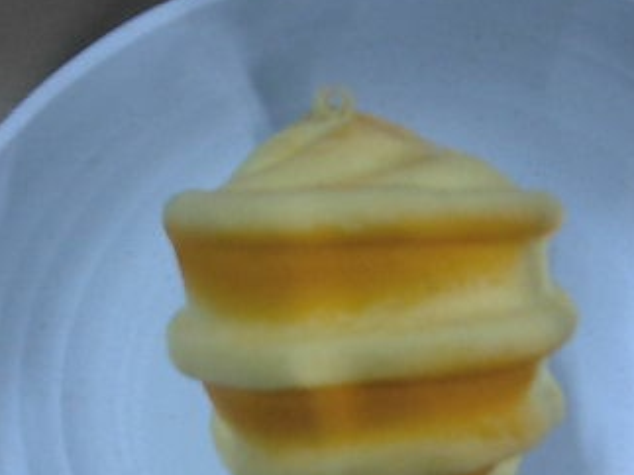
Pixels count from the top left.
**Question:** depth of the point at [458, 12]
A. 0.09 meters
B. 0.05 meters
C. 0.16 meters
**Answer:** C

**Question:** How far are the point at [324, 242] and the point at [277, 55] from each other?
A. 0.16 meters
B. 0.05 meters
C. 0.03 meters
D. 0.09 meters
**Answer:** B

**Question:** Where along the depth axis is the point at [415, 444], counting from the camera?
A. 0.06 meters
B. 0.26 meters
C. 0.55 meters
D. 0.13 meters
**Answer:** D

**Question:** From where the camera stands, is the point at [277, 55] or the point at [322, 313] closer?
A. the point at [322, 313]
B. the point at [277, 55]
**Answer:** A

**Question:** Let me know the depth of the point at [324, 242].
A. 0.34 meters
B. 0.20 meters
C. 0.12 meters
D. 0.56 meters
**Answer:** C

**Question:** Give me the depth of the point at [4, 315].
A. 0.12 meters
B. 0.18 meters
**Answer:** B

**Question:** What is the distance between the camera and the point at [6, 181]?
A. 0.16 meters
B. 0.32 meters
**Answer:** A

